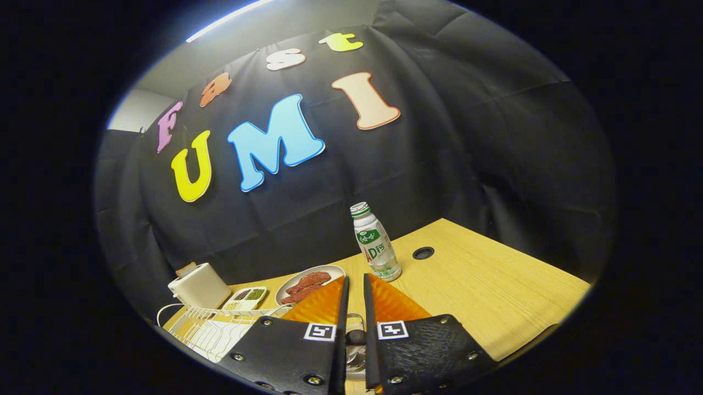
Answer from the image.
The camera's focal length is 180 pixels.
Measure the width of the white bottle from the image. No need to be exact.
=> 2 inches
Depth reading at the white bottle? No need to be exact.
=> 13 inches
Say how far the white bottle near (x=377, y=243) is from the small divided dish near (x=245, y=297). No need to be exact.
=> 19 inches
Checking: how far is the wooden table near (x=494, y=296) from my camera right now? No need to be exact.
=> 7 inches
